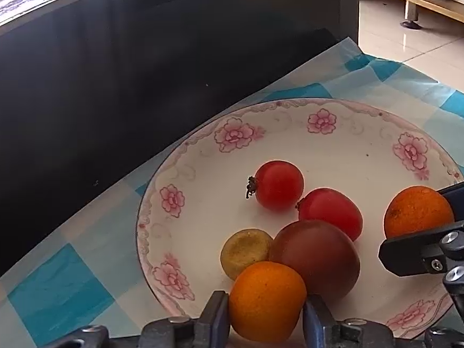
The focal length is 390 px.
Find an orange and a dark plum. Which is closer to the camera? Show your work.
Orange: at (267, 301), depth ~ 14.4 cm
Dark plum: at (316, 258), depth ~ 17.1 cm
Compare the depths: 14.4 < 17.1
Closer to the camera: orange
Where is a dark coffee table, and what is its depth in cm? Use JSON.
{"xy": [94, 55], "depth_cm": 21.3}
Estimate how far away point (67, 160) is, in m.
0.236
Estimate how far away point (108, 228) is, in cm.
24.1
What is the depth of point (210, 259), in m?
0.213
